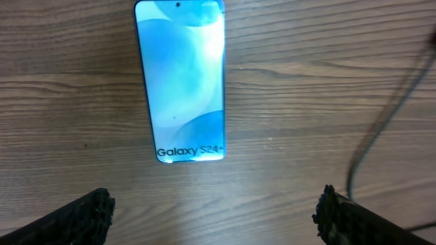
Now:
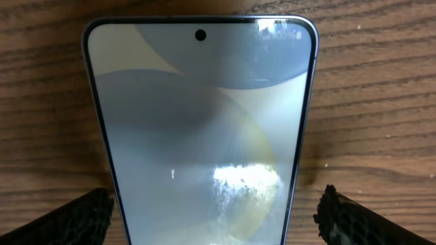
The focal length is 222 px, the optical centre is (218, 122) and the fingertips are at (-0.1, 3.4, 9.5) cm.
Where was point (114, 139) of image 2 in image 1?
[146, 62]
